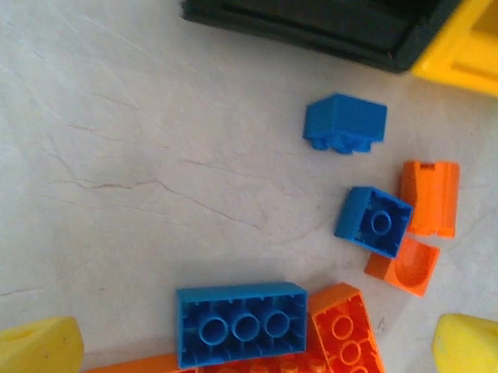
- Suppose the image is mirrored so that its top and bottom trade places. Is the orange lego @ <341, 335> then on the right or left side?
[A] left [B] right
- [B] right
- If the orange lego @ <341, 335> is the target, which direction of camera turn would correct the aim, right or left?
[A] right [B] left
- [A] right
